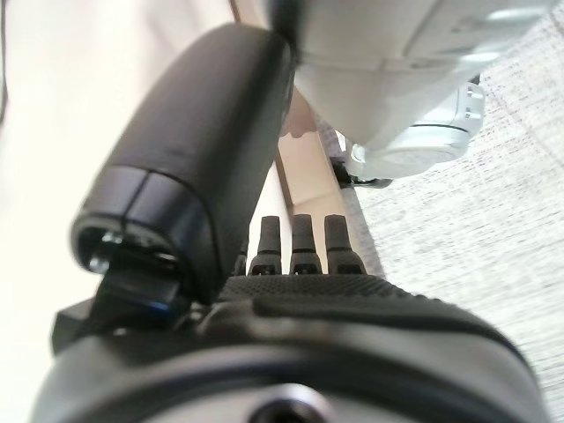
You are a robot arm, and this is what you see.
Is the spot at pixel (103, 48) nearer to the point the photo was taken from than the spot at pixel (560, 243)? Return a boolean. true
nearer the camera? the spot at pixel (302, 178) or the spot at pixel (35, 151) the spot at pixel (35, 151)
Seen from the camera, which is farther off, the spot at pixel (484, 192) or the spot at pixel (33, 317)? the spot at pixel (484, 192)
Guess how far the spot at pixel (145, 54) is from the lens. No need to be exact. 0.33 metres
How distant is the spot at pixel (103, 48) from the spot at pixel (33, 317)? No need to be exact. 0.32 metres
